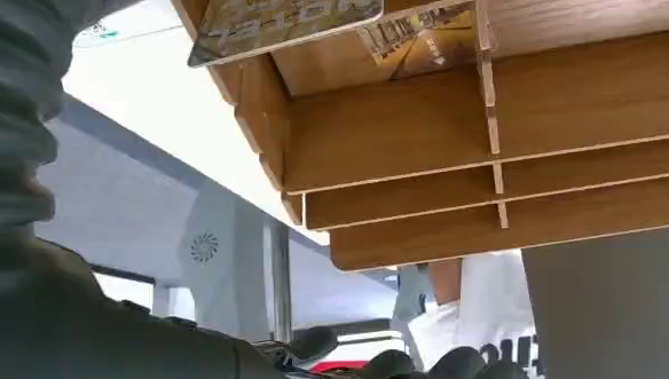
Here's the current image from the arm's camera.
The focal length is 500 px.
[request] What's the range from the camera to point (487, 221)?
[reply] Maybe 9.7 inches.
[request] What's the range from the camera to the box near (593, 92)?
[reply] Maybe 8.1 inches.
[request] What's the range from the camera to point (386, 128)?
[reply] Maybe 9.1 inches.
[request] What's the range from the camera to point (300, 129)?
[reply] Maybe 9.7 inches.
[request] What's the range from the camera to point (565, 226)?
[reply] Maybe 9.2 inches.
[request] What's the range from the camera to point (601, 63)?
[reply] Maybe 8.2 inches.
